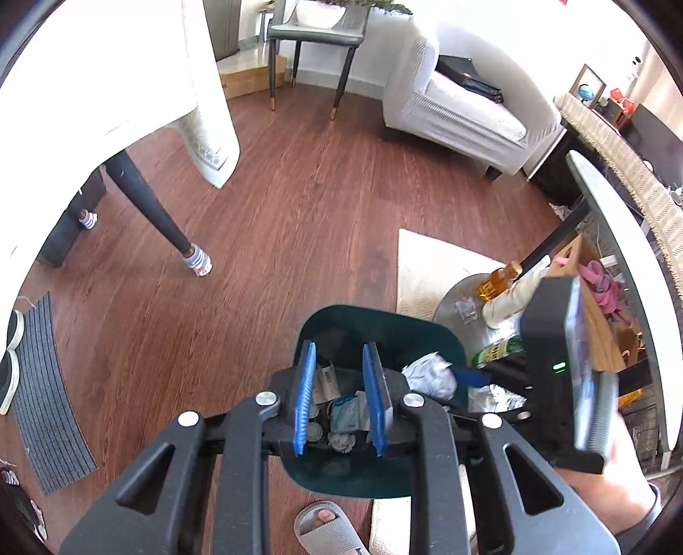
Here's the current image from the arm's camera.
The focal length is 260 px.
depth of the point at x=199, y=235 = 64.3 cm
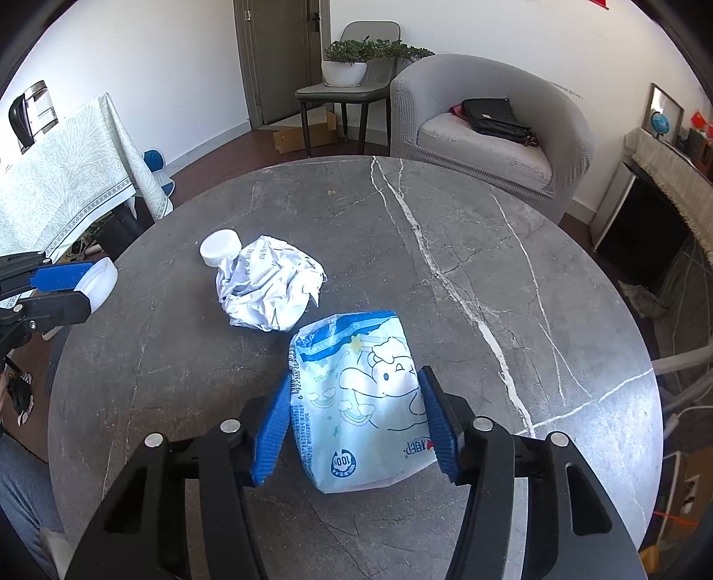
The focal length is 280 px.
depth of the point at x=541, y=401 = 11.5 cm
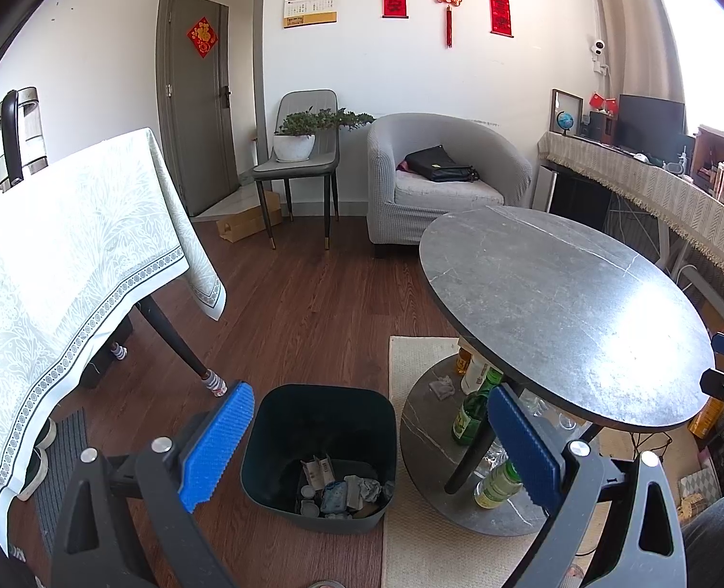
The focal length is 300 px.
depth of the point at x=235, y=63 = 194.2 cm
